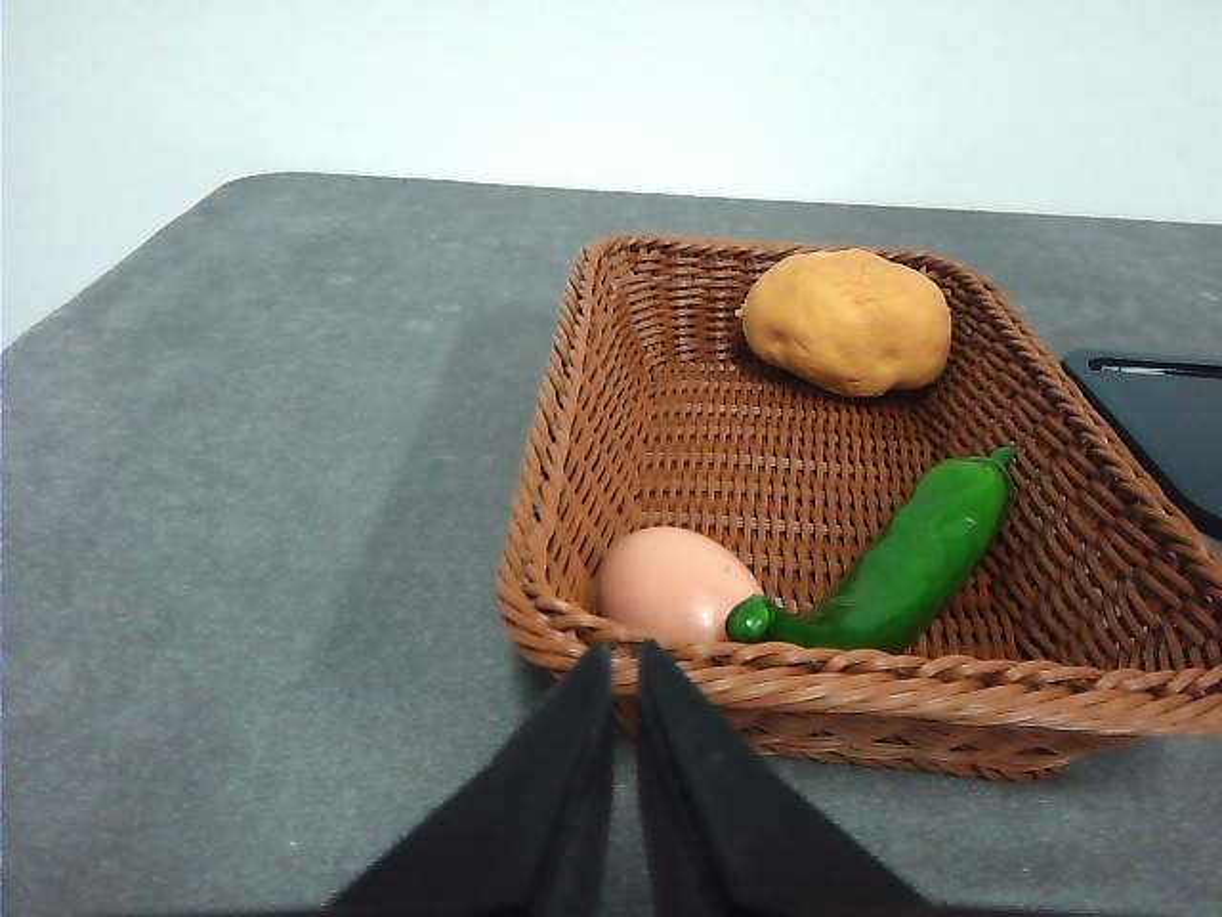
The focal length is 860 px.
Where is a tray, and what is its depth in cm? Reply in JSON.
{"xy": [1079, 640], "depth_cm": 26.2}
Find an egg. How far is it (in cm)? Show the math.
Pixel: (669, 583)
Endpoints: (606, 555), (731, 610)
Span in pixels = √((731 - 606)² + (610 - 555)²) = 137 px
Actual span ≈ 4.0 cm
Distance from the camera = focal length · actual span / span in pixels = 860 · 4.0 / 137 = 25.1 cm
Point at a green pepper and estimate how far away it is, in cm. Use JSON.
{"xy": [930, 545], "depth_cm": 27.4}
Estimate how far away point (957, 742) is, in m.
0.228
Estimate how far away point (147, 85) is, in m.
0.646
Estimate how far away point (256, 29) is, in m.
0.631
